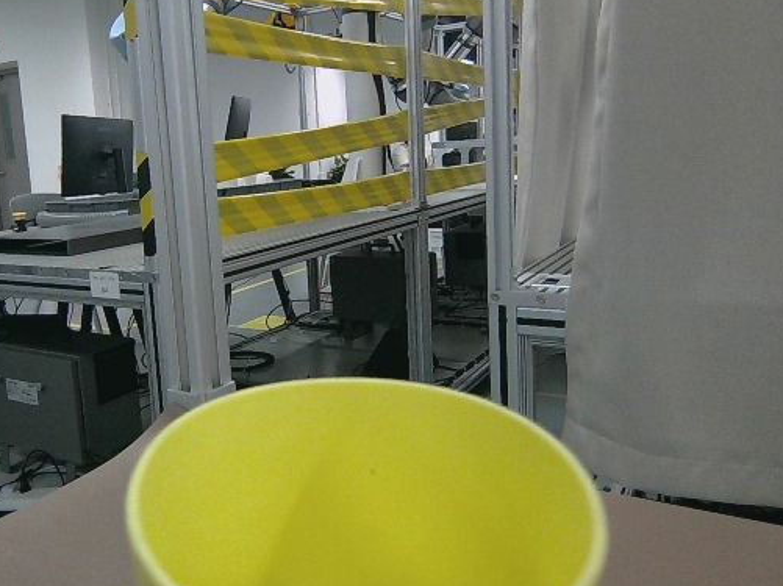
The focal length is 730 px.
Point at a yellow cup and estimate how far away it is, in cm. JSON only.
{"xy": [328, 502], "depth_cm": 15.5}
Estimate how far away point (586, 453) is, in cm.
91.8
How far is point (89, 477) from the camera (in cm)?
43.0
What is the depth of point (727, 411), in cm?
83.1
